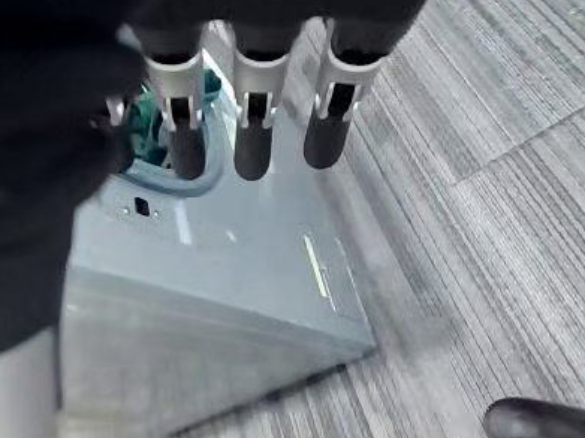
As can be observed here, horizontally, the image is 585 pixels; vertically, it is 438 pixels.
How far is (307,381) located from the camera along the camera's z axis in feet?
2.308

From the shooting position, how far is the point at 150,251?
14.57 inches

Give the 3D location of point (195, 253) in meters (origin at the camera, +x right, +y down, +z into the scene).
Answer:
(-0.088, 0.031, 0.417)

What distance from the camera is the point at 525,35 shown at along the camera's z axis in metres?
0.716

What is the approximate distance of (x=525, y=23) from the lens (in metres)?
0.723

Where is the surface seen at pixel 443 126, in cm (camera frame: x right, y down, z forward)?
(21.8, -13.3, 73.2)

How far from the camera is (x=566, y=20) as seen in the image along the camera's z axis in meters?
0.693

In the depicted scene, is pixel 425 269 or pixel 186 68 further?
pixel 425 269

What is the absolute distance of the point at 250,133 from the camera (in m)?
0.178

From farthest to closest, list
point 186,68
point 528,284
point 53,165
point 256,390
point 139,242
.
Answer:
point 256,390 → point 528,284 → point 139,242 → point 186,68 → point 53,165

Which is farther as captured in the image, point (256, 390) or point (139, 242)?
point (256, 390)

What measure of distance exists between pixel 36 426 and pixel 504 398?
0.599 meters

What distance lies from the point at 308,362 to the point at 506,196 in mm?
340

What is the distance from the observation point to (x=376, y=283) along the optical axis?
69.7 cm

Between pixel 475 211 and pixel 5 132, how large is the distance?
66.8 cm

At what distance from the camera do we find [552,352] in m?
0.556

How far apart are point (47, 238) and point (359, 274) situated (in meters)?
0.675

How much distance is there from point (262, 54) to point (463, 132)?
620 mm

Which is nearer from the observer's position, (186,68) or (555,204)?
(186,68)

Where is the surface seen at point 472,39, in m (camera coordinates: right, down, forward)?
(0.262, -0.262, 0.760)

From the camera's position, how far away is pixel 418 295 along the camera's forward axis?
656 millimetres

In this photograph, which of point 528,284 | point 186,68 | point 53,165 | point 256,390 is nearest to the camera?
point 53,165

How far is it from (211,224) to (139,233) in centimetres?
10.4
